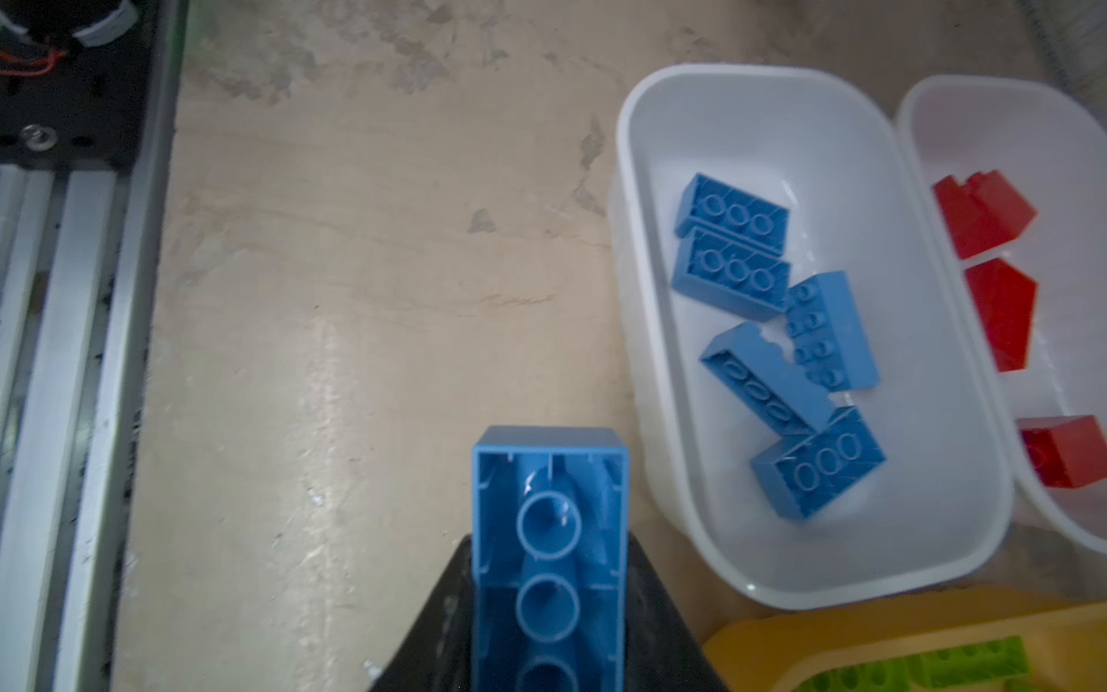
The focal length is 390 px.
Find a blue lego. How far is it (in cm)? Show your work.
Location: (551, 477)
Edges: (472, 559), (626, 559)
Apparent span = 626 - 472 = 154 px
Physical span ≈ 3.2 cm
Distance = focal length × physical span / apparent span = 390 × 3.2 / 154 = 8.1 cm
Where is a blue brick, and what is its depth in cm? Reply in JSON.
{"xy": [744, 358], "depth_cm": 20.6}
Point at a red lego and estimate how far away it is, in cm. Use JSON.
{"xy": [1005, 292], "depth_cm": 24.9}
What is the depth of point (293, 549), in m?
0.190
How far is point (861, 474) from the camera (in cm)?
20.9
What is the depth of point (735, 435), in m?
0.229
